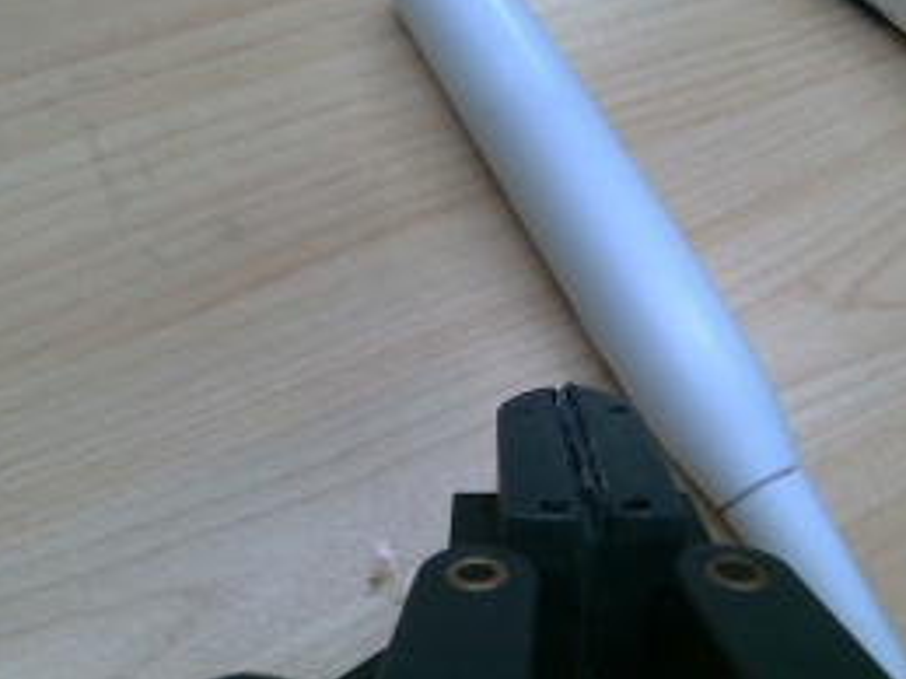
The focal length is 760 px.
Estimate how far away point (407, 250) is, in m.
0.161
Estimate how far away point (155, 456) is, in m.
0.139
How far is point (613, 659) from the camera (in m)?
0.079
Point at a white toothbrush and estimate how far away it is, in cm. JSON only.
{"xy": [617, 218], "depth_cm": 14.3}
